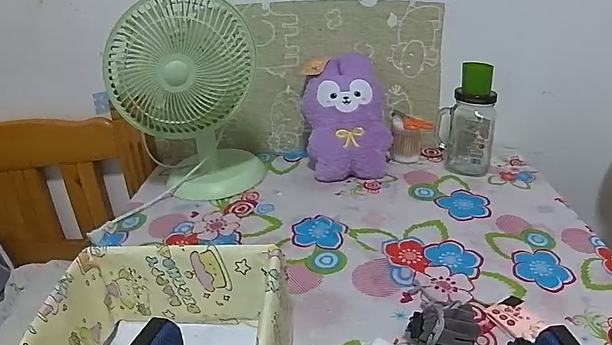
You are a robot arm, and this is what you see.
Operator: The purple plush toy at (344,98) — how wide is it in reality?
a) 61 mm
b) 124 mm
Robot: b
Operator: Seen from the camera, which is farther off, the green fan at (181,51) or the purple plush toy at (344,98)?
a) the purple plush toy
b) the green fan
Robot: a
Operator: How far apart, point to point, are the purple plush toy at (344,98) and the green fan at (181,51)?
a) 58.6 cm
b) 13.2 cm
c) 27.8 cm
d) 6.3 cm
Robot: c
